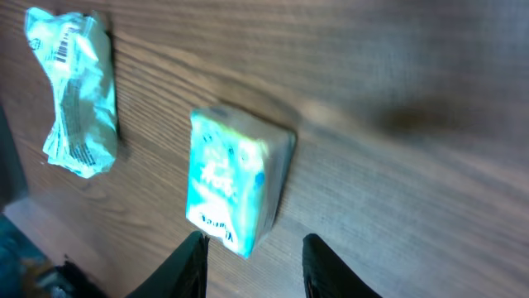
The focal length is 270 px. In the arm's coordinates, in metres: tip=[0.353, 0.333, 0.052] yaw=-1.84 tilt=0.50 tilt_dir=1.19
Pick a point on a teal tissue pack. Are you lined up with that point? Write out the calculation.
Teal tissue pack: pixel (241, 146)
Going straight down, the gripper lands at: (315, 178)
Error right in the image ≈ -0.024 m
Error up in the image ≈ 0.024 m
Image right, in the arm's axes = (cos(yaw), sin(yaw)) = (cos(-1.84), sin(-1.84)) = (-0.266, -0.964)
Image up, in the arm's axes = (-sin(yaw), cos(yaw)) = (0.964, -0.266)
Move = error right × image right + error up × image up = -0.024 × (-0.266, -0.964) + 0.024 × (0.964, -0.266) = (0.030, 0.017) m
Goal = tip + move = (0.353, 0.333) + (0.030, 0.017) = (0.383, 0.350) m
Length of the move = √(0.030² + 0.017²) = 0.034 m
Lined up (within 0.02 m)? 0.034 ≥ 0.02, so no
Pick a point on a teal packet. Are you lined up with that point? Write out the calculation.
Teal packet: pixel (69, 40)
Going straight down, the gripper lands at: (315, 178)
Error right in the image ≈ -0.163 m
Error up in the image ≈ 0.067 m
Image right, in the arm's axes = (cos(yaw), sin(yaw)) = (cos(-1.84), sin(-1.84)) = (-0.266, -0.964)
Image up, in the arm's axes = (-sin(yaw), cos(yaw)) = (0.964, -0.266)
Move = error right × image right + error up × image up = -0.163 × (-0.266, -0.964) + 0.067 × (0.964, -0.266) = (0.108, 0.139) m
Goal = tip + move = (0.353, 0.333) + (0.108, 0.139) = (0.461, 0.472) m
Length of the move = √(0.108² + 0.139²) = 0.176 m
Lined up (within 0.02 m)? 0.176 ≥ 0.02, so no
